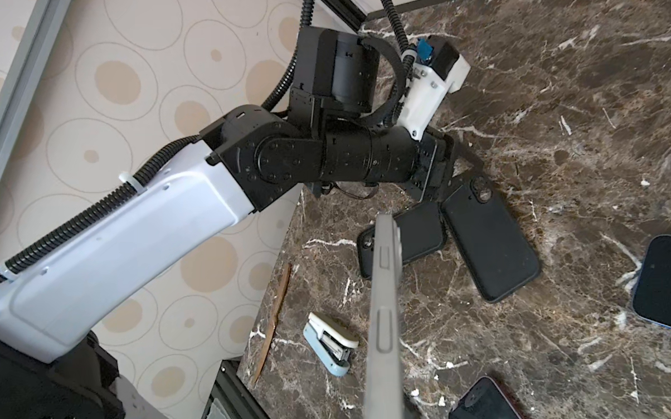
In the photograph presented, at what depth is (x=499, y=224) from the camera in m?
0.412

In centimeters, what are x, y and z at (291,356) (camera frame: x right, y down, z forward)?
(-7.0, 23.6, 63.5)

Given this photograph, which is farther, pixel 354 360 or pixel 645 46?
pixel 354 360

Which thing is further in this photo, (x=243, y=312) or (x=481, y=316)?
(x=243, y=312)

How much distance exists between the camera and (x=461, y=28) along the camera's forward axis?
55.9 cm

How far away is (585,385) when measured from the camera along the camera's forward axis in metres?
0.304

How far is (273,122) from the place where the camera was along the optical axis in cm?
31.3

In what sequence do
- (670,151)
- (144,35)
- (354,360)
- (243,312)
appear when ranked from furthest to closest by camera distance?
(243,312) > (144,35) > (354,360) > (670,151)

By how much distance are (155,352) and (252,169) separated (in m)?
0.569

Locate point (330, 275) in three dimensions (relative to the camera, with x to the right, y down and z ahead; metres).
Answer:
(-0.005, 0.104, 0.622)

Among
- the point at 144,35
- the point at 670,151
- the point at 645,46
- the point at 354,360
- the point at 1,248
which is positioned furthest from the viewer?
the point at 144,35

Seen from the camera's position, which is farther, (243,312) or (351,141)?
(243,312)

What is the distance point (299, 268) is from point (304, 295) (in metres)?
0.053

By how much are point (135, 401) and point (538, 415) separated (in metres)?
0.382

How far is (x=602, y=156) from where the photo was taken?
352 mm

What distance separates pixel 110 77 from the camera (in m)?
0.626

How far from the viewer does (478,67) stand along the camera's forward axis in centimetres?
51.4

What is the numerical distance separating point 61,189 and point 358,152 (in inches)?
19.42

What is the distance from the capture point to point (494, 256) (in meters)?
0.406

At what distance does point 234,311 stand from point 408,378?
0.455 m

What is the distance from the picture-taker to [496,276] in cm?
39.6

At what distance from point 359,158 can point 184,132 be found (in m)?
0.444

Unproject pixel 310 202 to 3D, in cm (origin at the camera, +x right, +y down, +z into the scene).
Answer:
(-4.2, -1.0, 73.0)
